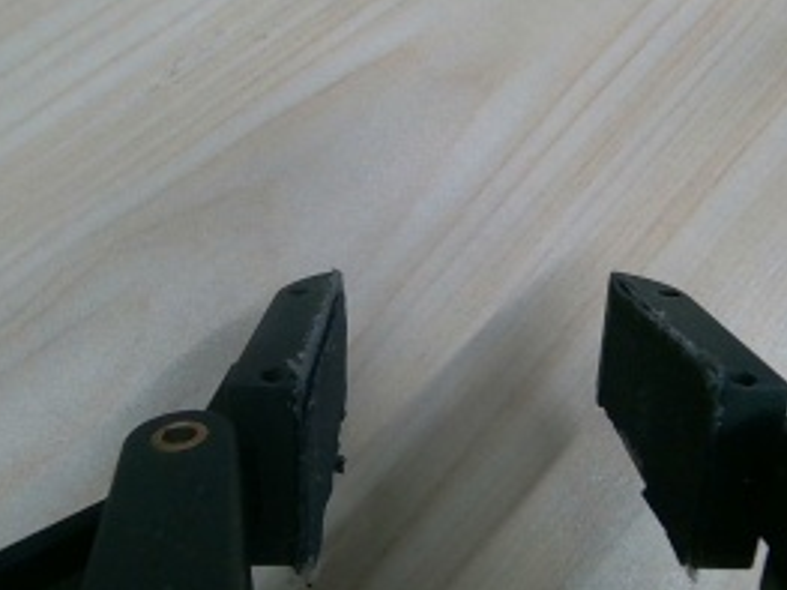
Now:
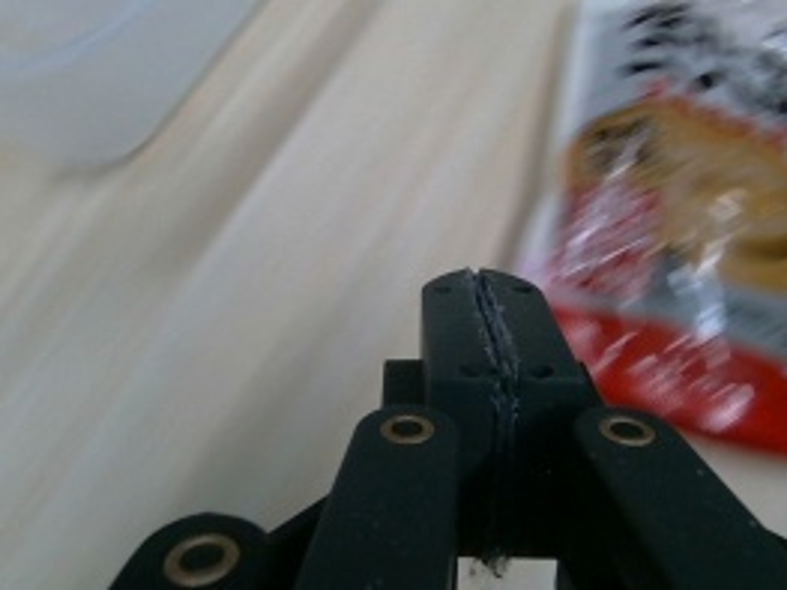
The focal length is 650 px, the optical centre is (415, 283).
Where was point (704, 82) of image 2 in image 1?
out of view
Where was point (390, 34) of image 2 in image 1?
out of view
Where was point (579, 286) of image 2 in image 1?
out of view
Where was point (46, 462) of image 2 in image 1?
[670, 204]
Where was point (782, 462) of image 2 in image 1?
out of view
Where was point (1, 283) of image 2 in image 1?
[629, 26]
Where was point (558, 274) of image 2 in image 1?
out of view
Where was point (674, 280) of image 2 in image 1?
out of view
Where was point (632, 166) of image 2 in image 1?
out of view
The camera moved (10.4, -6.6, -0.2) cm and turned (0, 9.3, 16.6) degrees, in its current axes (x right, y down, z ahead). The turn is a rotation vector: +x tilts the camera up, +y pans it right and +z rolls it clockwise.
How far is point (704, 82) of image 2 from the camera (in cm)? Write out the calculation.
Same point in image 1: out of view, so can't triangulate
Depth ≈ 18.4 cm
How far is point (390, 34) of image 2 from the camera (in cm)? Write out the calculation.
Same point in image 1: out of view, so can't triangulate
Depth ≈ 19.5 cm
